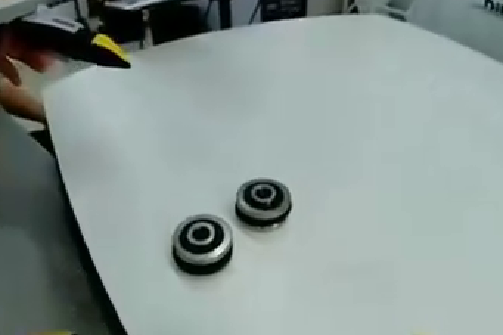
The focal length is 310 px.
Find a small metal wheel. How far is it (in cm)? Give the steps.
Location: (204, 236)
Endpoints: (173, 244), (232, 244)
Size in pixels = 232 − 173 = 59 px
Real size ≈ 4.1 cm
Distance from the camera = focal length × real size ÷ size in pixels = 310 × 4.1 ÷ 59 = 21.5 cm
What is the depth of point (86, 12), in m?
3.071
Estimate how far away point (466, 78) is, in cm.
54.6
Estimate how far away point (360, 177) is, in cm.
28.7
